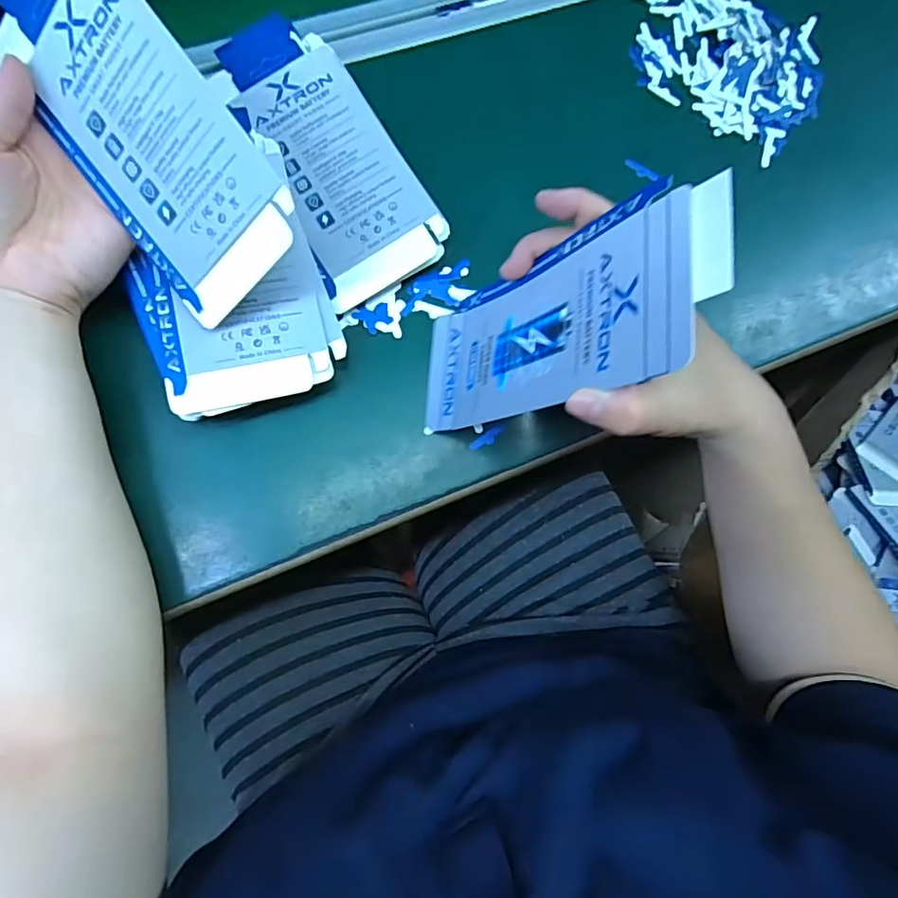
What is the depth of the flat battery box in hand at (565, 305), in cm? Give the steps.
Edges: (425, 423), (734, 236)
True size ~ 18.1 cm
Size in the image = sqrt((734 - 425)**2 + (423 - 236)**2) = 361 px
Focal length ~ 550 px
Depth = focal length * true size / size in the image = 550 * 18.1 / 361 = 27.6 cm
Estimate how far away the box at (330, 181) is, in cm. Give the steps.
Edges: (267, 17), (400, 282)
True size ~ 18.7 cm
Size in the image = sqrt((400 - 267)**2 + (282 - 17)**2) = 297 px
Depth = focal length * true size / size in the image = 550 * 18.7 / 297 = 34.6 cm
